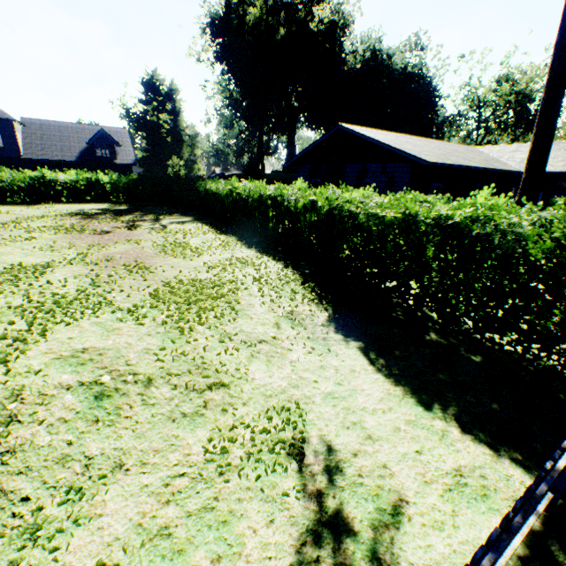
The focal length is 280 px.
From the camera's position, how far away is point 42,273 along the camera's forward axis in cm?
754

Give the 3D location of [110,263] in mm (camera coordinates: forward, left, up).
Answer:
(8562, 5231, 575)

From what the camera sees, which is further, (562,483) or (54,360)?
(54,360)

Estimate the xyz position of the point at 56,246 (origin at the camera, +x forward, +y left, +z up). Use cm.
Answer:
(1095, 878, 142)

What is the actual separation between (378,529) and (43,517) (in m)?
3.58

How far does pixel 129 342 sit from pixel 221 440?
7.56 ft

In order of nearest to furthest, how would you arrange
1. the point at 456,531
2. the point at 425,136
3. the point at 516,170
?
the point at 456,531, the point at 516,170, the point at 425,136

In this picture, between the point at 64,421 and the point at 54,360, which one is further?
the point at 54,360

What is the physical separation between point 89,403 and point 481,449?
5510 millimetres

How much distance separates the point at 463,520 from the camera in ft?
10.3

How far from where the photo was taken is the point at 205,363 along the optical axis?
476 cm

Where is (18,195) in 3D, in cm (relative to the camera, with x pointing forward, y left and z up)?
(2277, 2131, 701)

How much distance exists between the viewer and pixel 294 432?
4.16 m

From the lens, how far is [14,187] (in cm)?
2259

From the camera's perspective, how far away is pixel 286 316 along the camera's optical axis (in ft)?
21.4

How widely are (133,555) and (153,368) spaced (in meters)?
2.15

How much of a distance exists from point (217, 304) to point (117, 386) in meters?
2.63

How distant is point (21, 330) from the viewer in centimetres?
482

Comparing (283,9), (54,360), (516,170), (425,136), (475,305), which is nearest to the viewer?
(54,360)

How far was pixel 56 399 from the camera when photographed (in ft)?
12.5

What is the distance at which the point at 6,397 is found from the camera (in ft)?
12.1

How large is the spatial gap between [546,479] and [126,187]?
31022 mm

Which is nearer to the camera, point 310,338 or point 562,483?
point 562,483
